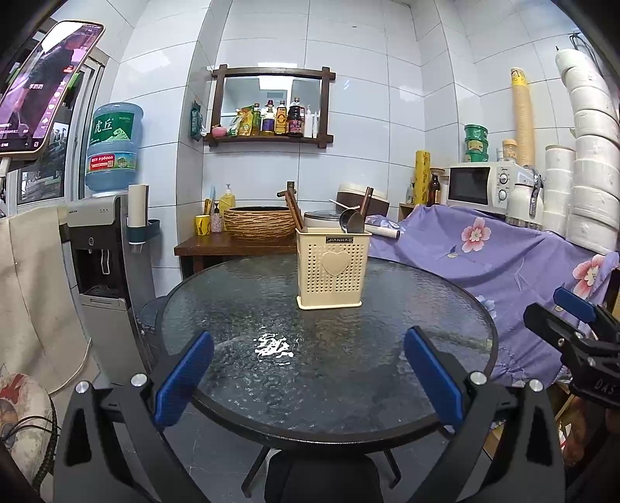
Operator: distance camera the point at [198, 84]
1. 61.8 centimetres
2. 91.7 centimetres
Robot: 2
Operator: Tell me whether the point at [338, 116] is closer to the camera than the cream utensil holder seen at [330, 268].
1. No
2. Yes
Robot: 1
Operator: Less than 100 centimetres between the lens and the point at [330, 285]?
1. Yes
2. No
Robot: 1
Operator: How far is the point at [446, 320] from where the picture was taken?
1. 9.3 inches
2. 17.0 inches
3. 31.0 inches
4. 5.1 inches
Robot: 2
